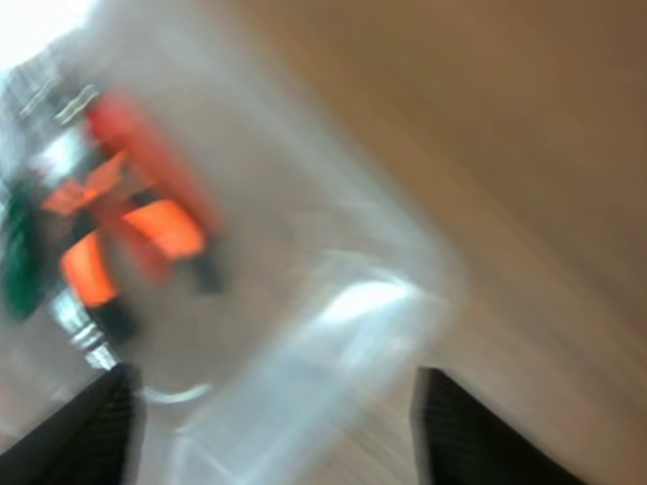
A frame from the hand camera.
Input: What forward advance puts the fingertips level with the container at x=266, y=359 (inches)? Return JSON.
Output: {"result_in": 6.6}
